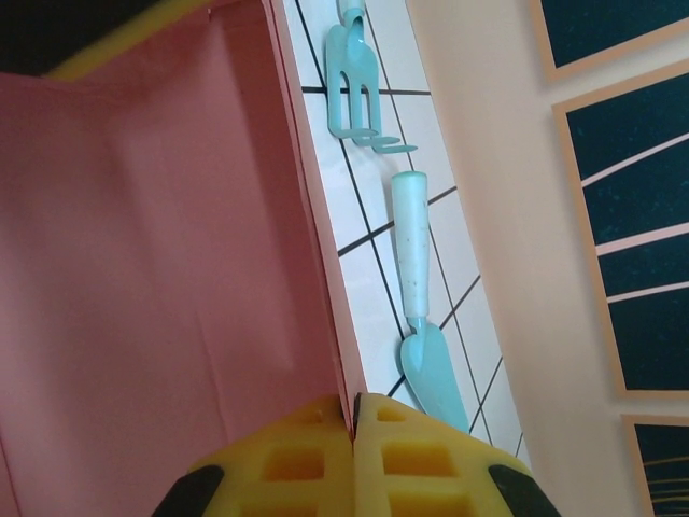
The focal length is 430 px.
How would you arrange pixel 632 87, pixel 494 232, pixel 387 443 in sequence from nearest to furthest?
pixel 387 443 → pixel 632 87 → pixel 494 232

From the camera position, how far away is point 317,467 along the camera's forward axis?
0.068 meters

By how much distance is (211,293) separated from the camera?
14.8 centimetres

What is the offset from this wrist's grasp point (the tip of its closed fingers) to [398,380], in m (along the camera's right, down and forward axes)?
(0.035, 0.046, 0.196)

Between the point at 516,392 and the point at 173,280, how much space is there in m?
0.476

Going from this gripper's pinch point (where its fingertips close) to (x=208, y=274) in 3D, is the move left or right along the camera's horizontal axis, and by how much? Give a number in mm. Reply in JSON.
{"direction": "left", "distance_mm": 49}

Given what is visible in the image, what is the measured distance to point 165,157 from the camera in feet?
0.475

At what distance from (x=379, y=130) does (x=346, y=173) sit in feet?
0.211

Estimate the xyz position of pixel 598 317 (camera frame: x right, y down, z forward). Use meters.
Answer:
(0.274, 0.058, 0.455)

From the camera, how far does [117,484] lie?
0.139m

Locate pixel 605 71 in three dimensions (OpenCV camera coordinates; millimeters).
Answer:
(241, -177, 388)

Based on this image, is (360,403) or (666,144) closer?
(360,403)

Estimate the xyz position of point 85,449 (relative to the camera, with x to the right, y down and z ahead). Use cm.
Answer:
(-8.3, 5.9, 13.4)

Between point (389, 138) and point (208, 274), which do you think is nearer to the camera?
point (208, 274)

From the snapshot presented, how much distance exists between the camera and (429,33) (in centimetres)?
44.7

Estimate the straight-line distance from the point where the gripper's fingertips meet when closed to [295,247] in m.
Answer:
0.060

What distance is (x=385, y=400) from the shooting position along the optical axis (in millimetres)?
87

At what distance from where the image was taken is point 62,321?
134 millimetres

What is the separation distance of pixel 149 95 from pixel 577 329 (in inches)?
18.83

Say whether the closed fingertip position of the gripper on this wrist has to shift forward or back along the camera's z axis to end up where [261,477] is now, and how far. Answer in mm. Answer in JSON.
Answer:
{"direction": "back", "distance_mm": 29}

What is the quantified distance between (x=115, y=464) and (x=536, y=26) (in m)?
0.472

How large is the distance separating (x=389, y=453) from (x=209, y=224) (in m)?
0.103

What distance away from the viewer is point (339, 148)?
0.277 metres

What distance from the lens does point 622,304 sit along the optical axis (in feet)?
1.443

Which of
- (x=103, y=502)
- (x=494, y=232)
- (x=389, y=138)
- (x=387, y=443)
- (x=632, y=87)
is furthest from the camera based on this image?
(x=494, y=232)

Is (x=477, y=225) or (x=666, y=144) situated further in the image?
(x=477, y=225)

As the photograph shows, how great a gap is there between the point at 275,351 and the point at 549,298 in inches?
16.37
